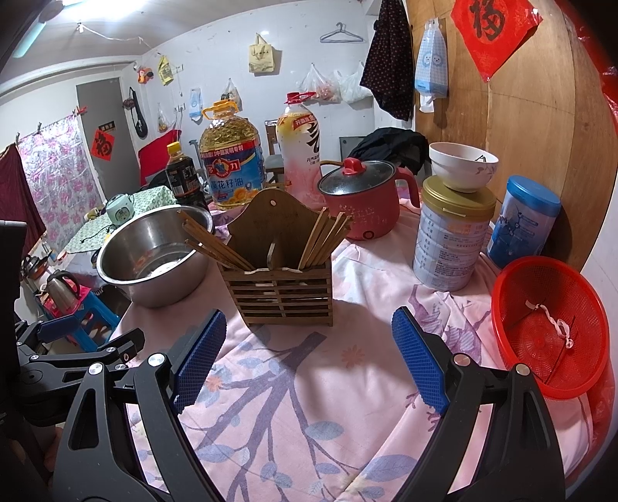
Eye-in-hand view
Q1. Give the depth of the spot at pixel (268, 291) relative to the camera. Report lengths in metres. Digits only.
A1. 0.315

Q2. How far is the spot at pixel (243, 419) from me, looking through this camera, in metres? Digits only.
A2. 0.238

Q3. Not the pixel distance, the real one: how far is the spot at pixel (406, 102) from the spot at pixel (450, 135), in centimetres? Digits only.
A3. 44.5

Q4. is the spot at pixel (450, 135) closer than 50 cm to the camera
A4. No

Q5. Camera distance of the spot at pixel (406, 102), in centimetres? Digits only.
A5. 101.3

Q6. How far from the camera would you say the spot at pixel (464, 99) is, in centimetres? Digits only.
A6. 55.2

